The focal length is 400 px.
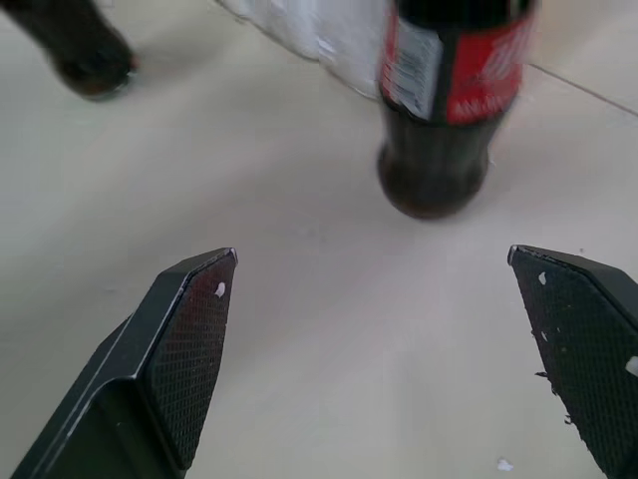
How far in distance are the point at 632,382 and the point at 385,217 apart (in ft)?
0.548

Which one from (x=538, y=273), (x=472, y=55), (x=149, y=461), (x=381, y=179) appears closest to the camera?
(x=149, y=461)

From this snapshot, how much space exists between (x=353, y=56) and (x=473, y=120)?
0.105 metres

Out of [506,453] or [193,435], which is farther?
[506,453]

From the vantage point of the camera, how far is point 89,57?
26.9 centimetres

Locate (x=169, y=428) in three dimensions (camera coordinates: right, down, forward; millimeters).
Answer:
(-23, 31, 63)

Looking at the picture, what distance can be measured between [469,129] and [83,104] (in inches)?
11.25

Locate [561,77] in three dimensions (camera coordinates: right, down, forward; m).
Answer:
(0.163, -0.106, 0.256)

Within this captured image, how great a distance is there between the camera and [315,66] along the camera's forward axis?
279 mm

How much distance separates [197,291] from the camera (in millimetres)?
77

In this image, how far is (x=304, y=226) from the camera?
0.744 feet

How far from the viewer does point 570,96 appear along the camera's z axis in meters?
0.249

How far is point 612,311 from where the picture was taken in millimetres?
66

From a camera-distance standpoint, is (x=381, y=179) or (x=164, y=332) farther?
(x=381, y=179)

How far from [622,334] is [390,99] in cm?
11.7

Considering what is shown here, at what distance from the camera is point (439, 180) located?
0.609ft

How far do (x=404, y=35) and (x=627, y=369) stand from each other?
0.366ft

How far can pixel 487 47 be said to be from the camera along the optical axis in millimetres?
123

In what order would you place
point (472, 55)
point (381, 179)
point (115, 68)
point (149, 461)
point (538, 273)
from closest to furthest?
point (149, 461) → point (538, 273) → point (472, 55) → point (381, 179) → point (115, 68)

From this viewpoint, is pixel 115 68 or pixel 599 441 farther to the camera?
pixel 115 68

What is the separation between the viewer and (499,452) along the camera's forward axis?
0.140 m

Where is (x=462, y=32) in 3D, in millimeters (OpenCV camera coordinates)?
(45, -63, 119)

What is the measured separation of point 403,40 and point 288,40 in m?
0.161
